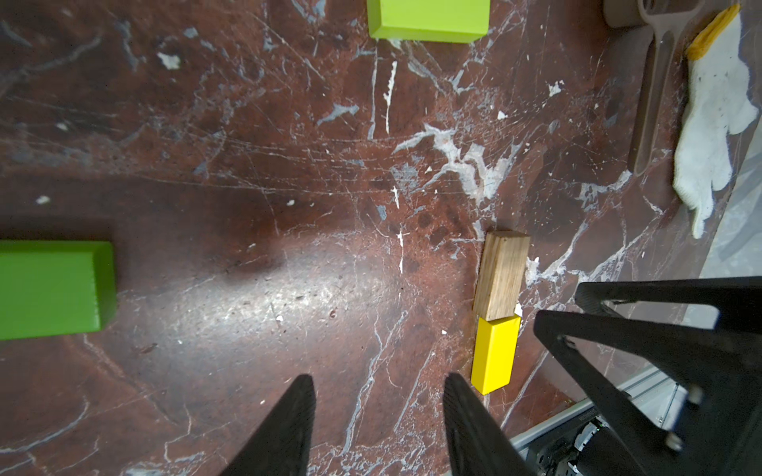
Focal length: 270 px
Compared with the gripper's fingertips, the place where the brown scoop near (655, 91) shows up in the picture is higher.
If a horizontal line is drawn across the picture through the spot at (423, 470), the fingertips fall above it.
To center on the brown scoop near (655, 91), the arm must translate right.
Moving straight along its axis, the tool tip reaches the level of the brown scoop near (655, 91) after 6.3 inches.
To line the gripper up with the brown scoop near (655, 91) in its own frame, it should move 8.1 inches right and 3.5 inches up.
